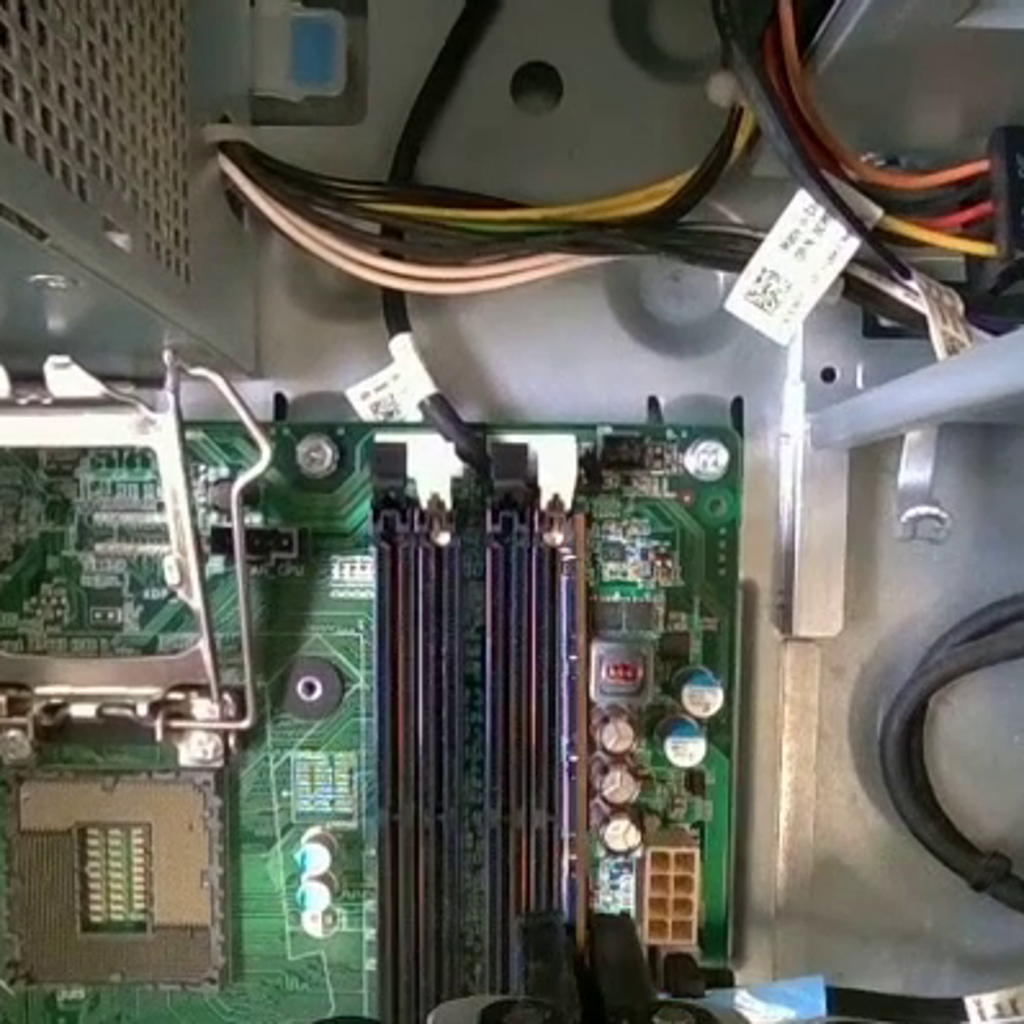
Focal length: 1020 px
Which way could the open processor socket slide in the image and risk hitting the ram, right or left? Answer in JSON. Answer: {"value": "right"}
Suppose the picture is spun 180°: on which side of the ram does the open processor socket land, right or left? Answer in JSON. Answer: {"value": "right"}
